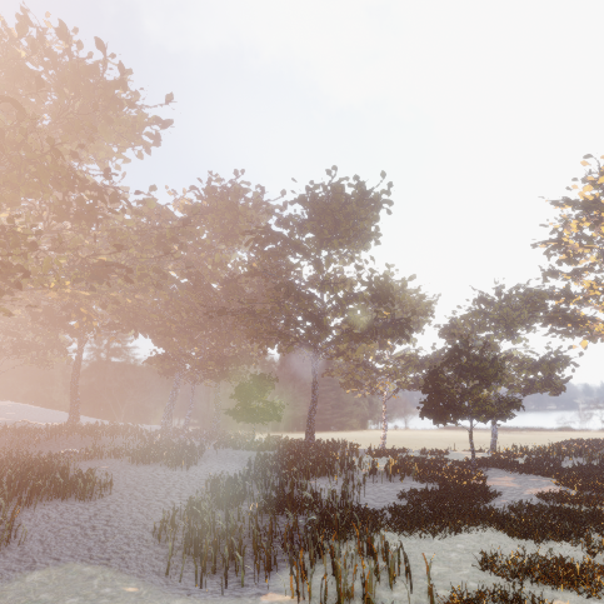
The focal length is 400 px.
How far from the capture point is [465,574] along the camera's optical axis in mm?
10500

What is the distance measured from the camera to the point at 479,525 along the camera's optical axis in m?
14.7

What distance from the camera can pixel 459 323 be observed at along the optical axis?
45.0 meters

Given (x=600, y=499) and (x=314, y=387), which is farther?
(x=314, y=387)

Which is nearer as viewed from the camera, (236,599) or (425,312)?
(236,599)

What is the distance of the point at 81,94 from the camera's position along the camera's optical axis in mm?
36555

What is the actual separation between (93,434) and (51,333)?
14.1 metres

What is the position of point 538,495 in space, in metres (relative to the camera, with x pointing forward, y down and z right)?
(18.79, 10.00, 12.21)

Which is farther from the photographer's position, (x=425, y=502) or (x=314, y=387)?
(x=314, y=387)

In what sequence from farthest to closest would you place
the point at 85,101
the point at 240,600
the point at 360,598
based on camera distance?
the point at 85,101, the point at 240,600, the point at 360,598

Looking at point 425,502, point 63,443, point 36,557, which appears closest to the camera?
point 36,557

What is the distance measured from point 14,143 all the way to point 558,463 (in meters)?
43.3

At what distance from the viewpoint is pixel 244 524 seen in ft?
53.6

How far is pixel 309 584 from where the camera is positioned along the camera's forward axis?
9704 mm

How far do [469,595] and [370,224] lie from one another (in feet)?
107

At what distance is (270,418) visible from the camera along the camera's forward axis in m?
41.4

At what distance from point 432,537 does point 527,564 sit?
4116 millimetres

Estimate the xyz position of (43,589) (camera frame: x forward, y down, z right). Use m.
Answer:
(11.37, 8.20, -7.29)

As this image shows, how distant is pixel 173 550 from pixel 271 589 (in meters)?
5.87

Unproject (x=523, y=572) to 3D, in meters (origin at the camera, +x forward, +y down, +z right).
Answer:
(9.71, 7.30, 5.99)

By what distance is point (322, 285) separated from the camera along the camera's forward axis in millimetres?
33244

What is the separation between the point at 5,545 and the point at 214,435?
41264mm

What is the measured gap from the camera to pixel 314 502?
18.2m
